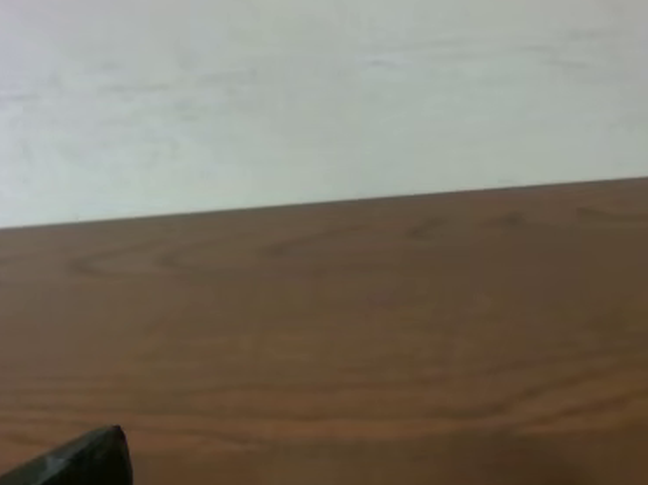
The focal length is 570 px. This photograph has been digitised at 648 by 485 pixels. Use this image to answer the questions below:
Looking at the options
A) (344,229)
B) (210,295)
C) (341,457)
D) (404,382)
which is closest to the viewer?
(341,457)

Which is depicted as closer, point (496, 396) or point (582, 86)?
point (496, 396)

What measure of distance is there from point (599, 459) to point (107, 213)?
0.575 m

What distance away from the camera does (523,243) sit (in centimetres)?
48.2

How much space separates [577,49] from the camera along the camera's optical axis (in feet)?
1.698

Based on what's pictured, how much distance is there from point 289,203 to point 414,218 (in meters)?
0.151

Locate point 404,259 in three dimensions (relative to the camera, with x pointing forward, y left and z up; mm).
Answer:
(491, -71, -15)

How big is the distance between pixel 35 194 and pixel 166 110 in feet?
0.628

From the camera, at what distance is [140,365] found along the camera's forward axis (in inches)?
16.49

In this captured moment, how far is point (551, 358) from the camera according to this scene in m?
0.347

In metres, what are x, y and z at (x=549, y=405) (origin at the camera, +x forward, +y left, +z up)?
(0.313, -0.132, -0.096)

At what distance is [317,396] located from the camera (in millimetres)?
357

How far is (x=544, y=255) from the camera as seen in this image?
0.459m

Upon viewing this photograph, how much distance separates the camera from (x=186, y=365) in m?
0.410

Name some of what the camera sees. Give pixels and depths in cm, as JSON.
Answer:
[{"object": "white wall", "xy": [379, 61], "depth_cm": 55.4}]

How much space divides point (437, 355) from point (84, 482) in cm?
30.8

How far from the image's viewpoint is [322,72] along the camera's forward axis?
56.8 centimetres
